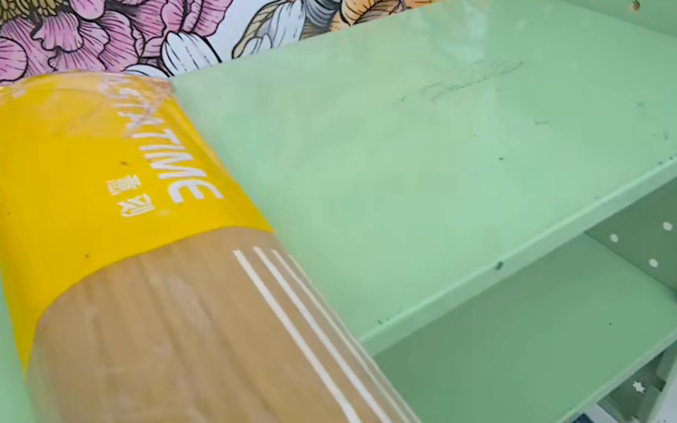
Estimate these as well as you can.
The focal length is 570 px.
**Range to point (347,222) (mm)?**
208 mm

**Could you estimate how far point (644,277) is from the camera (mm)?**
405 mm

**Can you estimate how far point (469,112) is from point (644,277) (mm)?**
218 mm

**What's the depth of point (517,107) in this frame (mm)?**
274 mm

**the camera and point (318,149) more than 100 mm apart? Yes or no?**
yes

